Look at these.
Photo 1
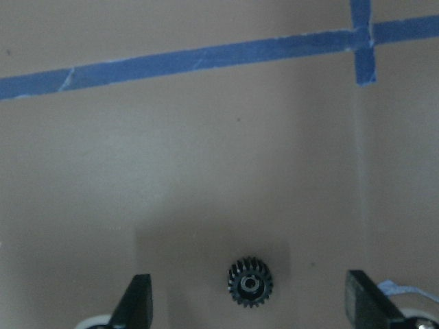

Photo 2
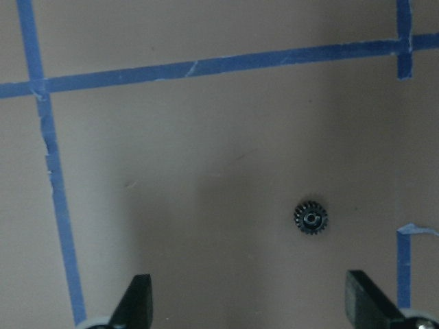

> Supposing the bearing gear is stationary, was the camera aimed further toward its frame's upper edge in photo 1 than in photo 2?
yes
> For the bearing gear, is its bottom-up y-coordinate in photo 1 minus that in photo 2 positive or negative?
negative
